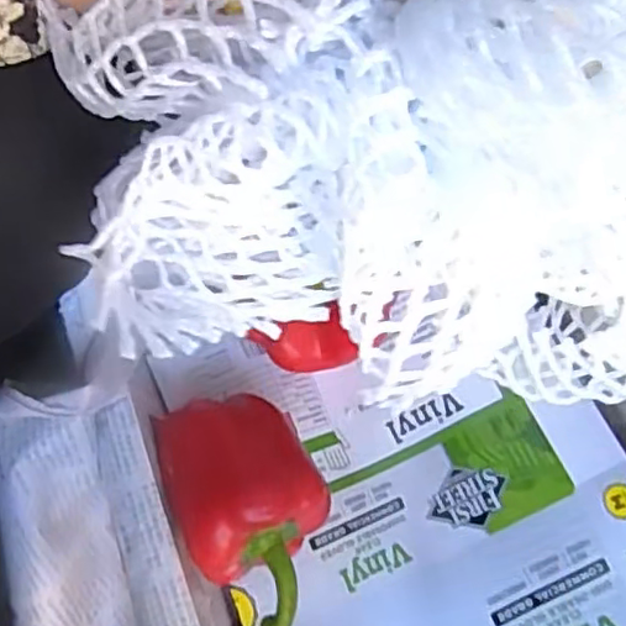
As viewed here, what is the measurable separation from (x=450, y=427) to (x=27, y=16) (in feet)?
1.098

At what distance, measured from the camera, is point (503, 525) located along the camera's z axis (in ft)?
1.448

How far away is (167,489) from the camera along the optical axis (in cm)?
39.3

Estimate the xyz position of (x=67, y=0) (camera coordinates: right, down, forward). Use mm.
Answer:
(-81, -103, 236)

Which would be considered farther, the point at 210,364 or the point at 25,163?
the point at 210,364

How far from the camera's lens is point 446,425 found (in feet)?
1.516

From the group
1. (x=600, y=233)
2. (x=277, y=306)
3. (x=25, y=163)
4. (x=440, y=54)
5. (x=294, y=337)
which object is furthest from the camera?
(x=294, y=337)

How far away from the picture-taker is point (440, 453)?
0.460 metres

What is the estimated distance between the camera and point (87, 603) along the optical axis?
0.405 meters

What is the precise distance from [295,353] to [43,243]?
14.4cm

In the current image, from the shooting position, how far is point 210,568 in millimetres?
384

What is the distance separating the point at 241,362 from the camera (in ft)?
1.518

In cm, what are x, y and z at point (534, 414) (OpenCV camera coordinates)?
(12.9, 5.8, 44.7)

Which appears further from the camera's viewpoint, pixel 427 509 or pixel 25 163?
pixel 427 509

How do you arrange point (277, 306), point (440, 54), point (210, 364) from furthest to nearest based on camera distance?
1. point (210, 364)
2. point (277, 306)
3. point (440, 54)

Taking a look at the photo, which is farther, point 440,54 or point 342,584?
point 342,584

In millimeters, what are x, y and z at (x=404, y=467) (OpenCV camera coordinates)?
(55, 91, 461)

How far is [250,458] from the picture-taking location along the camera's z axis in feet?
1.259

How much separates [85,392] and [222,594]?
0.148 metres

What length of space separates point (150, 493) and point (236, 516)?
0.047 metres

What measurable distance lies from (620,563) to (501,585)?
6.5 centimetres

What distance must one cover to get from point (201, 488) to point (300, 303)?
0.171m

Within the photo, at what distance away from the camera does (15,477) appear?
36.5cm
